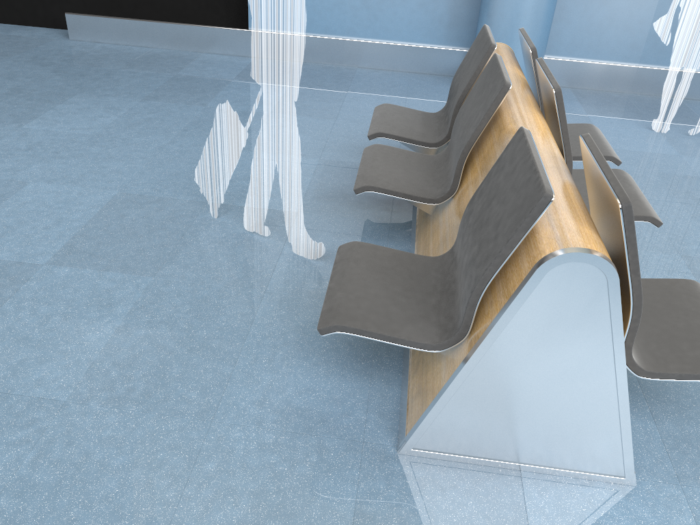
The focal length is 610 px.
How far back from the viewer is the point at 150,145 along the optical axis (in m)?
3.83

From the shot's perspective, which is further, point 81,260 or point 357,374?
point 81,260

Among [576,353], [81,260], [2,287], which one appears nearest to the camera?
[576,353]

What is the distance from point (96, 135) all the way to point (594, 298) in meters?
3.40

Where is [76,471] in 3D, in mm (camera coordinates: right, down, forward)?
(-797, 609, 1768)

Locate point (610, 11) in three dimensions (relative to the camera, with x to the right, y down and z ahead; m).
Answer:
(2.26, -2.17, 5.24)

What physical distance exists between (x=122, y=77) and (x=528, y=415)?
4472 millimetres

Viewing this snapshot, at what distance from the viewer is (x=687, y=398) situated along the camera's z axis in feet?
7.20

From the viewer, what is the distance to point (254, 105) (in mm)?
2613

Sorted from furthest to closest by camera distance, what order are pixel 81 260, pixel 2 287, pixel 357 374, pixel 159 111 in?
1. pixel 159 111
2. pixel 81 260
3. pixel 2 287
4. pixel 357 374

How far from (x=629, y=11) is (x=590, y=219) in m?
4.46

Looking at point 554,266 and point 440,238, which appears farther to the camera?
point 440,238

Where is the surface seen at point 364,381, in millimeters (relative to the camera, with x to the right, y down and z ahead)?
(50, 423, 2161)

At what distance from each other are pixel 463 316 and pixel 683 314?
779 millimetres

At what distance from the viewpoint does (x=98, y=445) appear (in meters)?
1.85

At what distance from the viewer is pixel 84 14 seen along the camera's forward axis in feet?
18.9

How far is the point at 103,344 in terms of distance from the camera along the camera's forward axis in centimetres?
224

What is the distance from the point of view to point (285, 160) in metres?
2.64

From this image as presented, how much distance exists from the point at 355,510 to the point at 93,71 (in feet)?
15.1

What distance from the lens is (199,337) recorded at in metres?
2.31

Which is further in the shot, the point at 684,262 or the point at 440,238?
the point at 684,262

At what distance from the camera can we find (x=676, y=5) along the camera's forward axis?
4.23 meters

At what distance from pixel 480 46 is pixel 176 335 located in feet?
6.68
